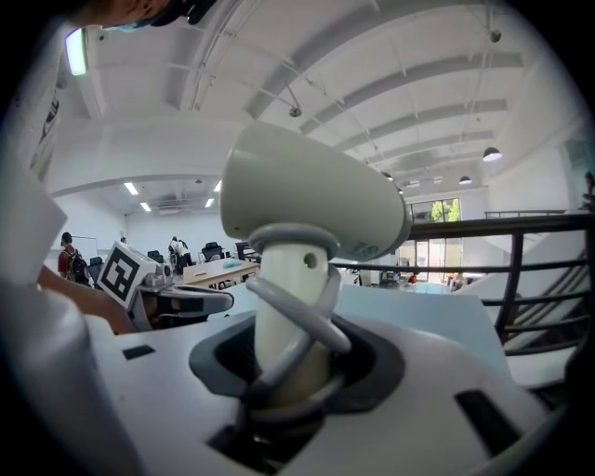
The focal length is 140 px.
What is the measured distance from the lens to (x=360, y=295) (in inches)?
23.03

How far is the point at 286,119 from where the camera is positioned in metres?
2.748

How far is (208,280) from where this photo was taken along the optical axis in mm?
1179

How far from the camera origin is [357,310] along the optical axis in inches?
18.52

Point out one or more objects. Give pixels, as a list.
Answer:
- grey cord (300, 320)

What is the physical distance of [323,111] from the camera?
8.691 feet

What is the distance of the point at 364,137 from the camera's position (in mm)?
3459

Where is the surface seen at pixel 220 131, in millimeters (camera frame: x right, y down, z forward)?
(-1394, -1949, 1948)

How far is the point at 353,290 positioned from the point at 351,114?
4063 mm

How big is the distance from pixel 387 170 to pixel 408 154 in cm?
122.1

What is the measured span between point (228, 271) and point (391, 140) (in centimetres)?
539.9

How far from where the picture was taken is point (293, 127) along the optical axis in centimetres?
311.5

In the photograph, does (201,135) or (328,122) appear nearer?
(201,135)

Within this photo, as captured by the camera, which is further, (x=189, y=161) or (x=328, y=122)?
(x=328, y=122)

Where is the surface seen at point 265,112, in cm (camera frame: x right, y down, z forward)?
(-68.4, -261.3, 225.2)

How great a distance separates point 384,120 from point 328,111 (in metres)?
1.602

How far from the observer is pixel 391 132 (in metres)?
2.942

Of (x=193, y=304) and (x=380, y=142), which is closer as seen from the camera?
(x=193, y=304)
